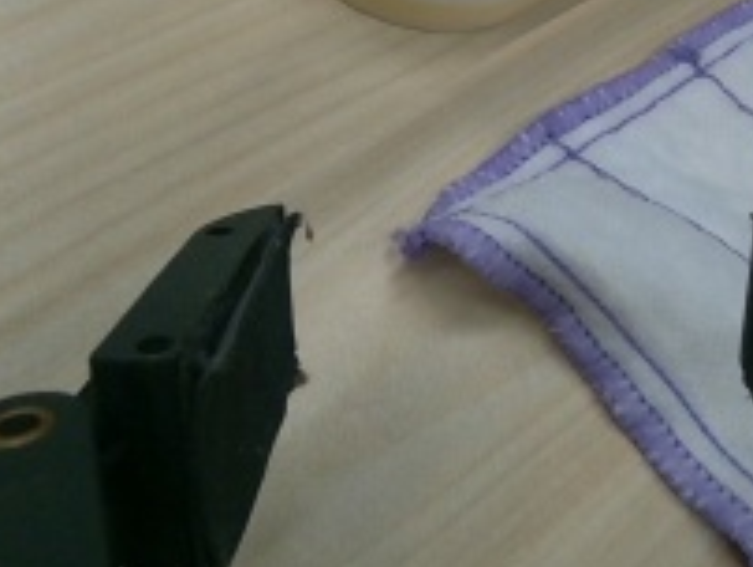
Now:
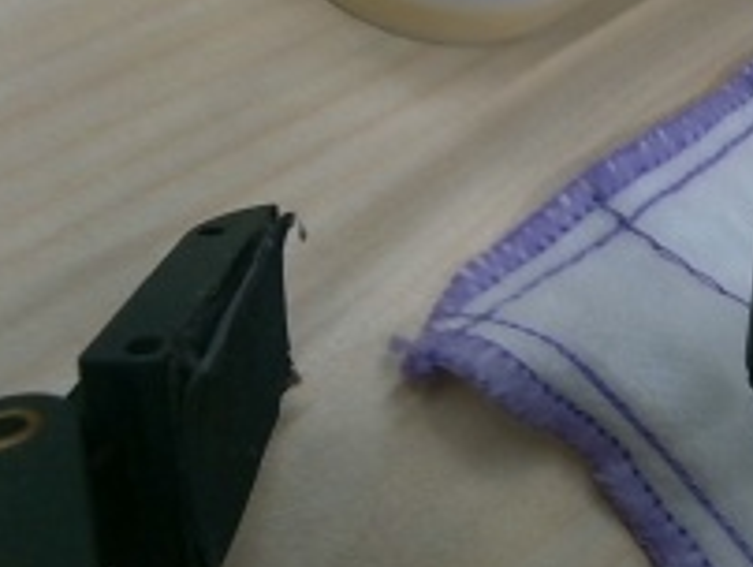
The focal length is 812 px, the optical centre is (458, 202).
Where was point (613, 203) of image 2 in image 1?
[562, 139]
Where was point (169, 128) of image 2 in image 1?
[226, 90]
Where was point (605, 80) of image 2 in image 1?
[558, 54]
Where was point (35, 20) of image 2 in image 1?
[124, 16]
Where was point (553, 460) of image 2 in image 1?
[518, 317]
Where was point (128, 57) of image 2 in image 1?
[193, 42]
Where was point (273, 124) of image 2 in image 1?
[303, 87]
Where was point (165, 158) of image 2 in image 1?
[224, 111]
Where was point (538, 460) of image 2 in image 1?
[506, 317]
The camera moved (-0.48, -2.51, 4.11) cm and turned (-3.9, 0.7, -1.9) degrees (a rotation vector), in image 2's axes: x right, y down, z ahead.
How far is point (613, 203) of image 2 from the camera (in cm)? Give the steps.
Same point in image 1: (562, 139)
Lens distortion: small
Without the rotation = (562, 139) rotated by (3.9, -0.7, 1.9) degrees = (556, 87)
Shift in y = 87 - 203 = -116 px
Pixels from centre = 87 - 202 = -115 px
Depth = (focal length * move down - pixels from centre * move ahead) / shift = (812 * (-2.51) - (-115) * 4.11) / (-116) = (-2038.12 - (-472.65)) / (-116) = -1565.47 / (-116) = 13.5 cm
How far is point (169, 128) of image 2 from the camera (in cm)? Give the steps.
Same point in image 1: (226, 90)
Lens distortion: small
Without the rotation = (226, 90) rotated by (3.9, -0.7, 1.9) degrees = (217, 25)
Shift in y = 25 - 128 = -103 px
Pixels from centre = 25 - 202 = -177 px
Depth = (focal length * move down - pixels from centre * move ahead) / shift = (812 * (-2.51) - (-177) * 4.11) / (-103) = (-2038.12 - (-727.47)) / (-103) = -1310.65 / (-103) = 12.7 cm
